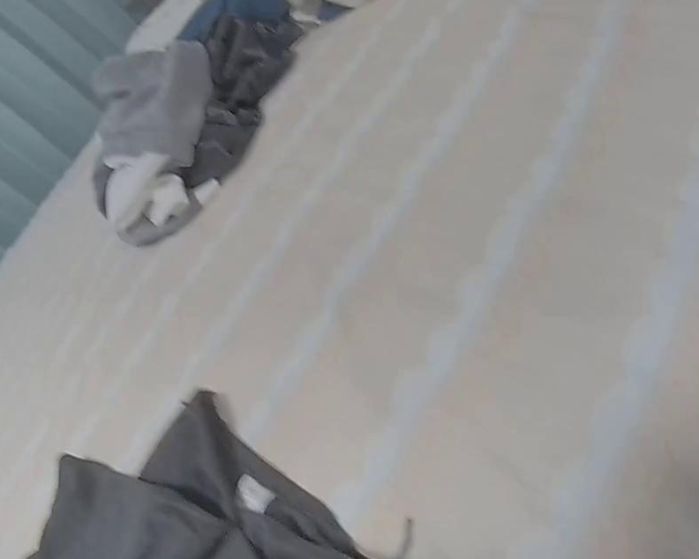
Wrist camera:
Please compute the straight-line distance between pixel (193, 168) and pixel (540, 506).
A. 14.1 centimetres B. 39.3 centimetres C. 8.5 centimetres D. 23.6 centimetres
B.

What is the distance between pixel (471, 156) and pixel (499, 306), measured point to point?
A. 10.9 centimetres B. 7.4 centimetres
A.

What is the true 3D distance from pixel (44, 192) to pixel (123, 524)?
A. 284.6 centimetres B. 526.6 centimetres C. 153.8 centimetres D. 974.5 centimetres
C.

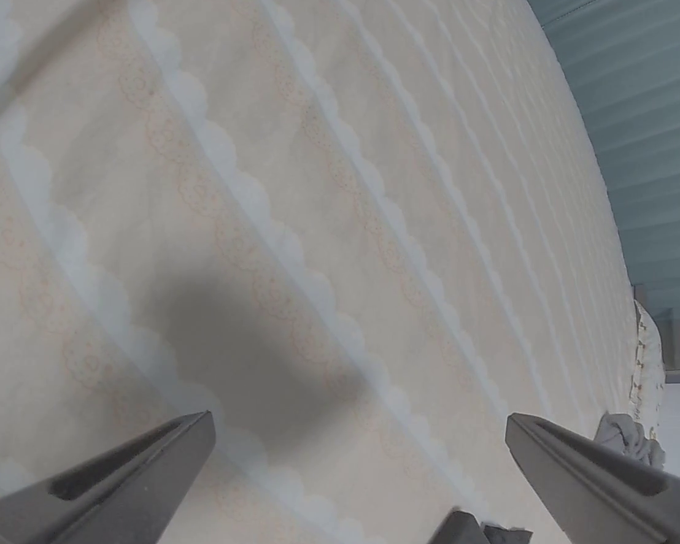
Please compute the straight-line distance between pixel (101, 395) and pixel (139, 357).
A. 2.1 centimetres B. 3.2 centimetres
A.

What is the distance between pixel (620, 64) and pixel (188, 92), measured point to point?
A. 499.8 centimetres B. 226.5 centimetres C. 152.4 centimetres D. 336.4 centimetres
C.

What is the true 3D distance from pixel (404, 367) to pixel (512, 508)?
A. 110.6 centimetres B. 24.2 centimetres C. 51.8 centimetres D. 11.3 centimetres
B.

